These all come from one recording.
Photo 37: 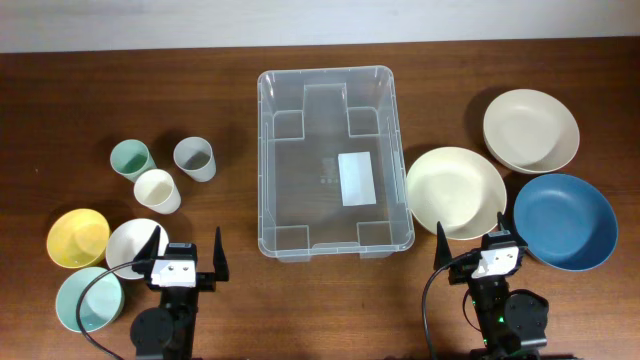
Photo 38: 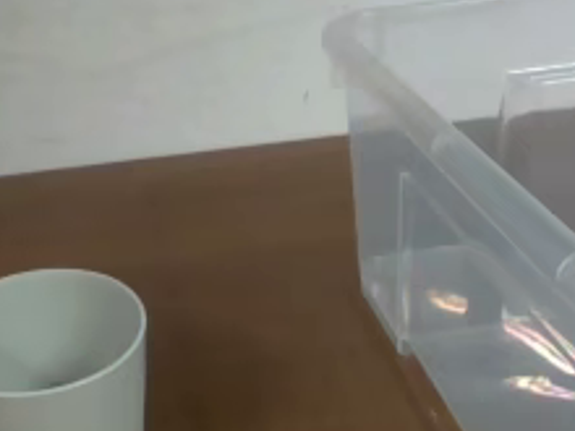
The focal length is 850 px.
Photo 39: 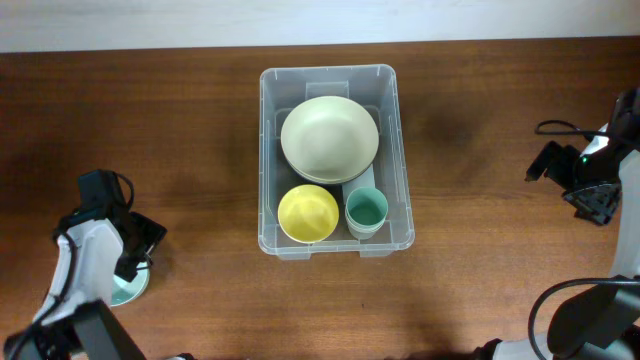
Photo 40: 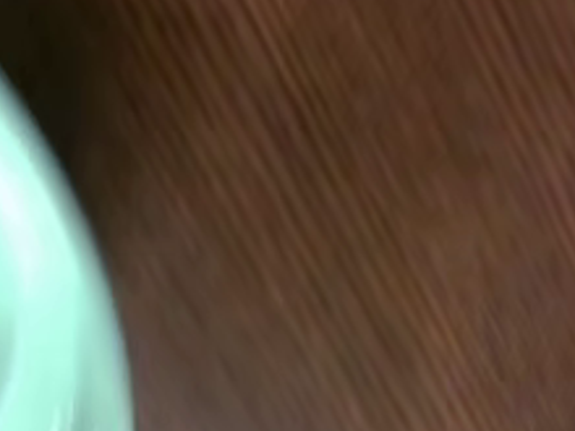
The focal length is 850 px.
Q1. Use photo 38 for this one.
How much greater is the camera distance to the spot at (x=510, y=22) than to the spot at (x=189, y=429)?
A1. by 7.5 cm

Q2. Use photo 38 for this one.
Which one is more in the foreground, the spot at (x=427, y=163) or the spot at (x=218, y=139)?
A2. The spot at (x=427, y=163).

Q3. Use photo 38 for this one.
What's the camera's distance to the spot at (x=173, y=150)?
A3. Estimated at 62.7 cm.

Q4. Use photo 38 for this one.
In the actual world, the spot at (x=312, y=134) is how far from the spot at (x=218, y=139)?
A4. ~6.9 cm

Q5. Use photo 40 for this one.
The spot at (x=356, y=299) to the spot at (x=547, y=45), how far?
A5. Somewhere around 4.5 cm.

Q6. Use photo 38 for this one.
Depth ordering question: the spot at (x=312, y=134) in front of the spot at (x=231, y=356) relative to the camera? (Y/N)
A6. N

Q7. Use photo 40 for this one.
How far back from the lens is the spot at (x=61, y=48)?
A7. About 11.8 cm.

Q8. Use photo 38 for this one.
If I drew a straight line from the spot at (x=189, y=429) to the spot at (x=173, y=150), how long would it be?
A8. Approximately 30.3 cm.

